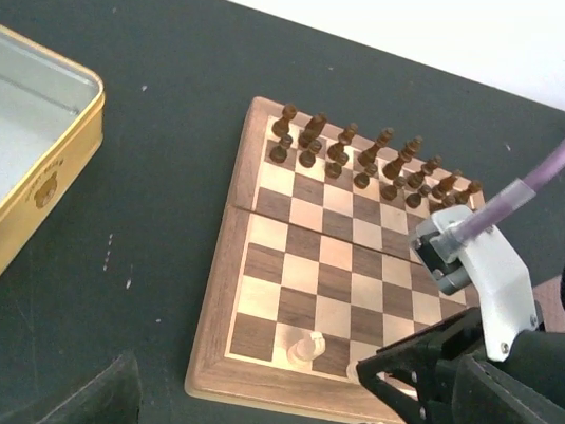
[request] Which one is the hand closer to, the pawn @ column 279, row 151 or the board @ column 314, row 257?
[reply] The board
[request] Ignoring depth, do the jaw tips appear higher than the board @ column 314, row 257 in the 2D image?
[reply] No
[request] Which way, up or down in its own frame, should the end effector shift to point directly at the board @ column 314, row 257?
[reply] Down
